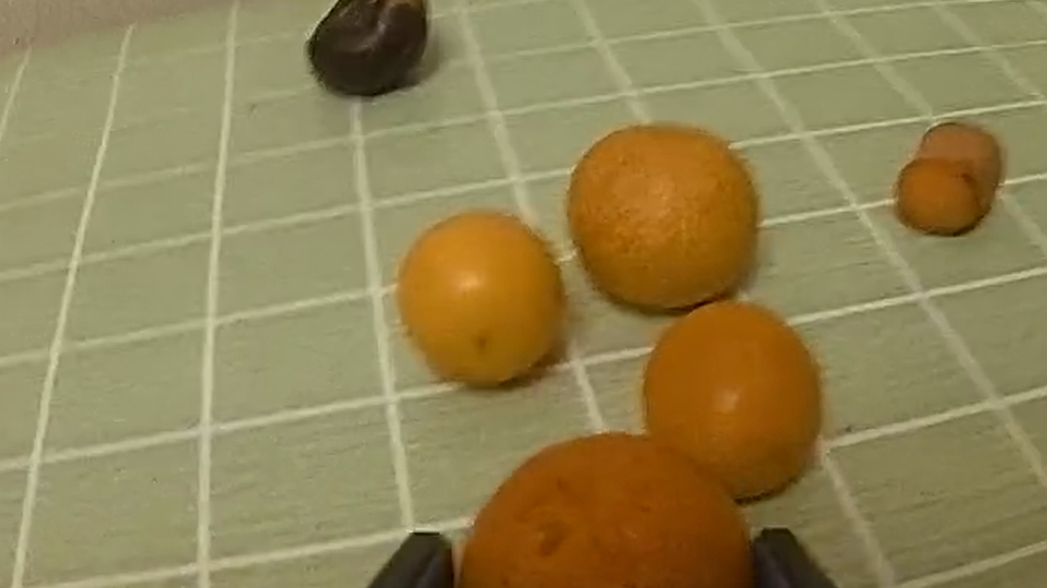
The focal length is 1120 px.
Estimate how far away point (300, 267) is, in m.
0.251
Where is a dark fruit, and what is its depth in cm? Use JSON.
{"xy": [369, 45], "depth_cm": 30.1}
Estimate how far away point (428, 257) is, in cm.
20.6
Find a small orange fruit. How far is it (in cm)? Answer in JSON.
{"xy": [726, 384], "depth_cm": 18.2}
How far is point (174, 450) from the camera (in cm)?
20.6
